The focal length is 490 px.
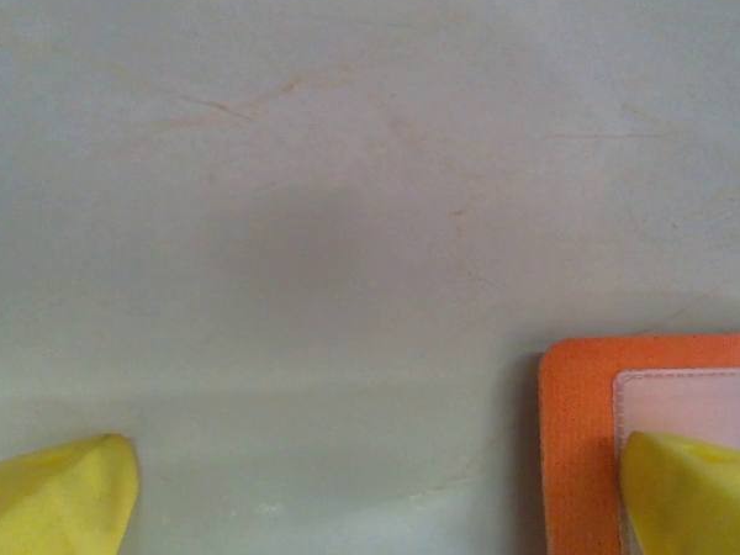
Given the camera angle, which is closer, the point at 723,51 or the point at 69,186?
the point at 69,186

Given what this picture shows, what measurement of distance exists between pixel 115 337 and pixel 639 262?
0.370 feet

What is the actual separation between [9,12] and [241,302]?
6.5cm

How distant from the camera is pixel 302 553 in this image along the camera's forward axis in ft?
0.334

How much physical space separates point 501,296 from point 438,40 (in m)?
0.055

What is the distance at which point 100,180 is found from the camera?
0.294 feet

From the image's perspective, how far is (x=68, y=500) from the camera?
0.076 m

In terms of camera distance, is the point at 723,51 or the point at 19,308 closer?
the point at 19,308

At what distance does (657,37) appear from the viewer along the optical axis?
106mm

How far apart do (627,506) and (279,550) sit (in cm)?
7.0

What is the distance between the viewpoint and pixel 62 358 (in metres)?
0.091

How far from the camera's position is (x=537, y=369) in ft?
0.354

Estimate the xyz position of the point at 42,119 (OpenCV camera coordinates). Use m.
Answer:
(-0.060, -0.029, 0.087)

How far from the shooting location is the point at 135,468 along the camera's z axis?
0.095m

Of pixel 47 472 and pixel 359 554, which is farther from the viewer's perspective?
pixel 359 554

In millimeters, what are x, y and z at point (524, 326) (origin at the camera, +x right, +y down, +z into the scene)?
(34, 11, 106)

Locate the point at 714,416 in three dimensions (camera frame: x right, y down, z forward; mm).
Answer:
(79, 32, 110)

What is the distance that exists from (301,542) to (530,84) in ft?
0.355

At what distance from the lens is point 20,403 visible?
0.296 ft

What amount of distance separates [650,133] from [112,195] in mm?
114

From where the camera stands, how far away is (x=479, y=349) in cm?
10.5
